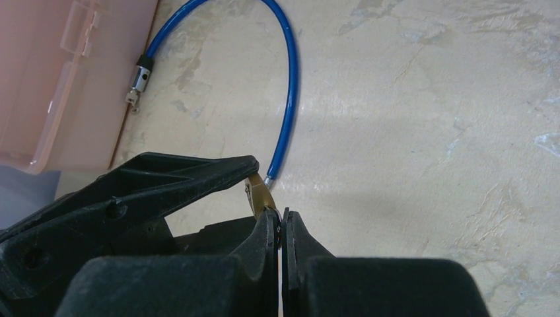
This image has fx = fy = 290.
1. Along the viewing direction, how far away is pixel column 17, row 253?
Depth: 105 mm.
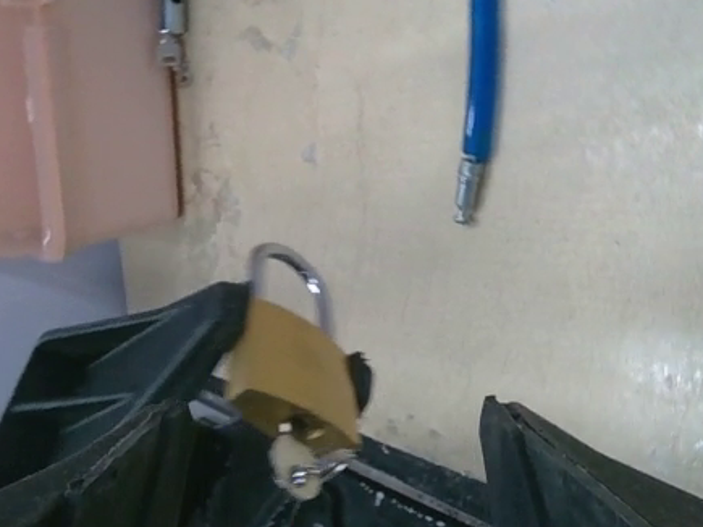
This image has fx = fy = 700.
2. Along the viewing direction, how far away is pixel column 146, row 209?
Depth: 564 mm.
